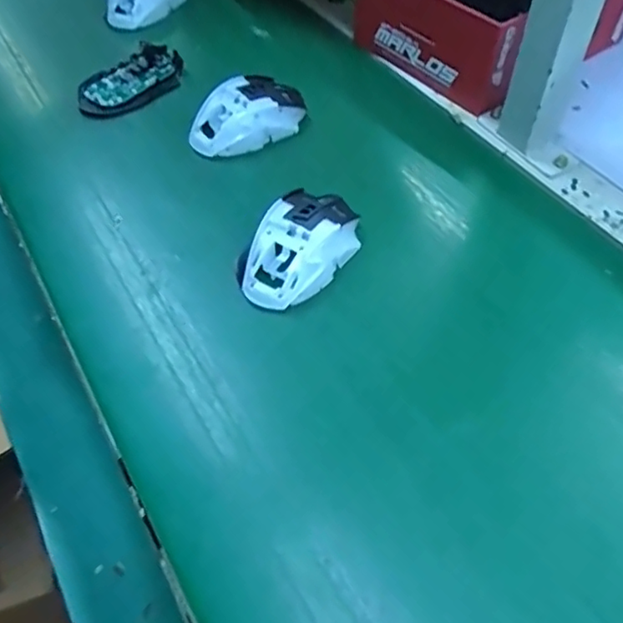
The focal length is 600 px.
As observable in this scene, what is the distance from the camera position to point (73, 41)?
102.4cm

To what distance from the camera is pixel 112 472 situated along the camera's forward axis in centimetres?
36.2

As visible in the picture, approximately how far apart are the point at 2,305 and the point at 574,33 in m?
0.470

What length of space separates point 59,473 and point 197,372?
102mm

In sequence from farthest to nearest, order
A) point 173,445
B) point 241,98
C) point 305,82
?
point 305,82
point 241,98
point 173,445

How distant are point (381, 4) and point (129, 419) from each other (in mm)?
470

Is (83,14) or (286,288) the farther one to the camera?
(83,14)

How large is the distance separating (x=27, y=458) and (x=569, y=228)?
0.429m

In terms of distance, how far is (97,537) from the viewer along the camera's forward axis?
0.336 metres

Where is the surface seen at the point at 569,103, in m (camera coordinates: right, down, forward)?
(0.254, -0.205, 0.590)

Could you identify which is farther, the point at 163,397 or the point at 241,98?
the point at 241,98

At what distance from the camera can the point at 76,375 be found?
0.399 metres

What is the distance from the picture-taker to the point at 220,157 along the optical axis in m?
0.531

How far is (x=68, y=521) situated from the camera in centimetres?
34.2

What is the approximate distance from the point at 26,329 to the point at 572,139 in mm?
490

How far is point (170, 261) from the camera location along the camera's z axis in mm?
461

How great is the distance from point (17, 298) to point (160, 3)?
409mm

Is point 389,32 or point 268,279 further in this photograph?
point 389,32

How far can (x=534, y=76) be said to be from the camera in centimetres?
48.3

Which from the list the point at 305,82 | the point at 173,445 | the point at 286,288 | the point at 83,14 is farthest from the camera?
the point at 83,14

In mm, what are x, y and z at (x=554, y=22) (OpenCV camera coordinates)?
(182, -217, 450)

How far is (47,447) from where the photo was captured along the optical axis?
0.371 metres

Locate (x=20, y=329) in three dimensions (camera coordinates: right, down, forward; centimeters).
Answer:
(-20.5, 1.3, 42.2)
